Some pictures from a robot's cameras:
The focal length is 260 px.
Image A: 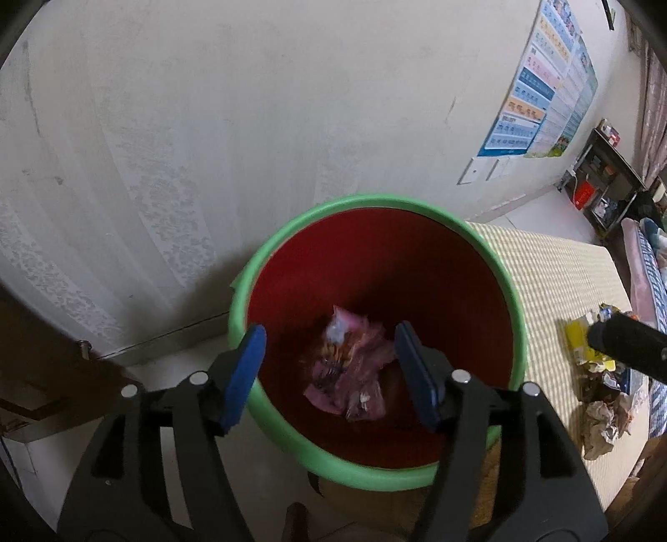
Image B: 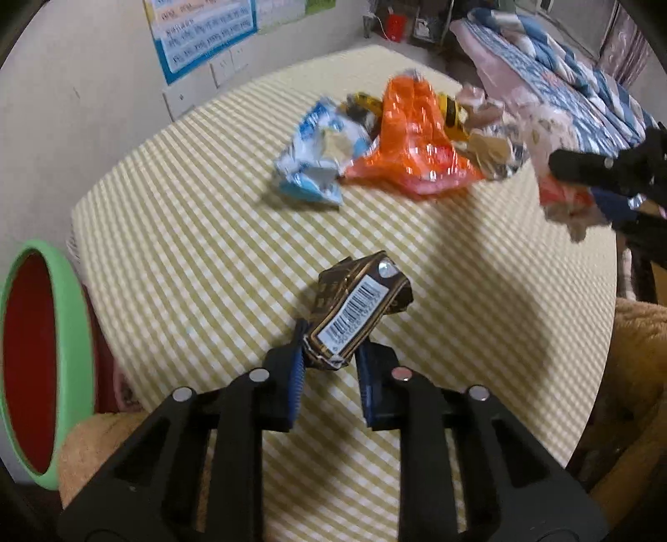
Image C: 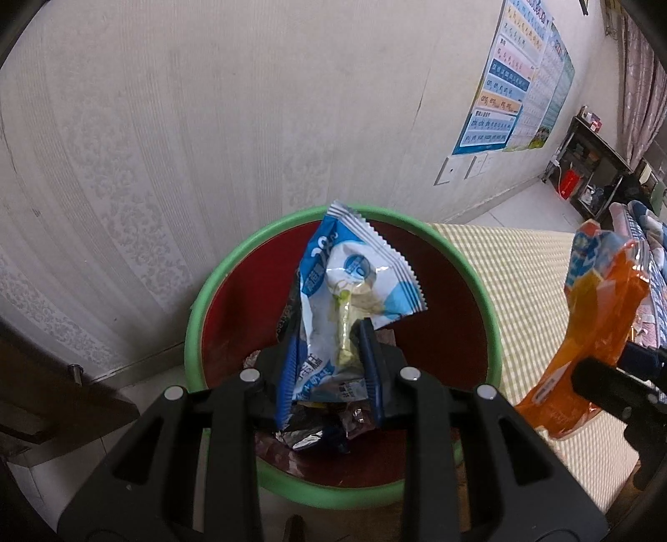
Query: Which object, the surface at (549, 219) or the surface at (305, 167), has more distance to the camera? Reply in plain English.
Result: The surface at (549, 219) is the farther one.
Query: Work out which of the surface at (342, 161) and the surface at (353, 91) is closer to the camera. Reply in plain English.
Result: The surface at (353, 91), by the look of it.
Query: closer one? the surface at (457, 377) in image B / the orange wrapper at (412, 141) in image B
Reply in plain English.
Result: That's the surface at (457, 377) in image B.
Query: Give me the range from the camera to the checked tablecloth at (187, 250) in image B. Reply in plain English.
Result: Depth: 0.160m.
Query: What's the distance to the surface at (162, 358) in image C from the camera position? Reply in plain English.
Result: The depth is 0.496m.
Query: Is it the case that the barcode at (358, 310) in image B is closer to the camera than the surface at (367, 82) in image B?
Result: Yes
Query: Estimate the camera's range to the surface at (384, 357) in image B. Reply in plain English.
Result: Roughly 0.089m.
